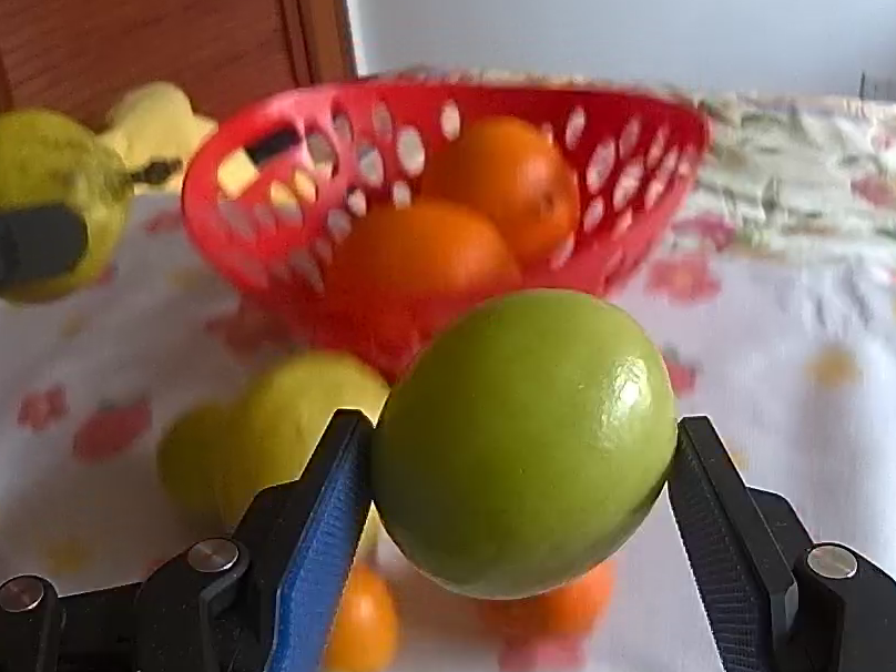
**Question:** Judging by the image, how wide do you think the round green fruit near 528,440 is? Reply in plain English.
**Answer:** Maybe 4.4 cm.

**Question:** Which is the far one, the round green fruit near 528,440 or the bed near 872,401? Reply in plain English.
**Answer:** The bed, it's more distant.

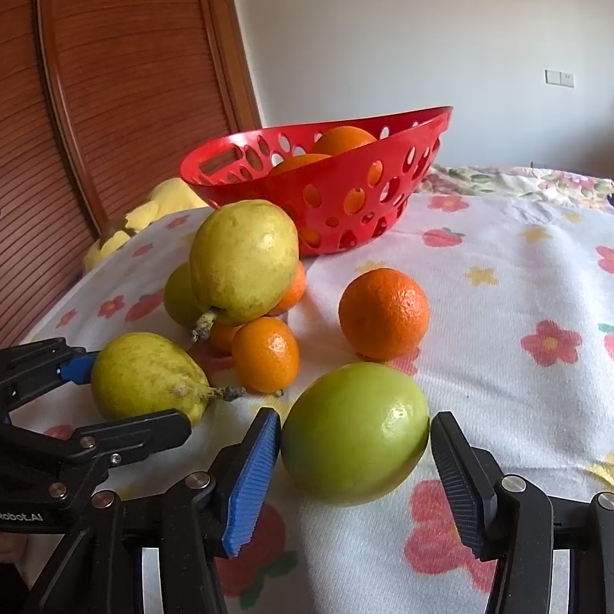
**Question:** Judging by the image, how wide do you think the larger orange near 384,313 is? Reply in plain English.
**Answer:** Maybe 4.5 cm.

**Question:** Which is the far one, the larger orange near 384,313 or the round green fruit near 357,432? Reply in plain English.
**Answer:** The larger orange, it's more distant.

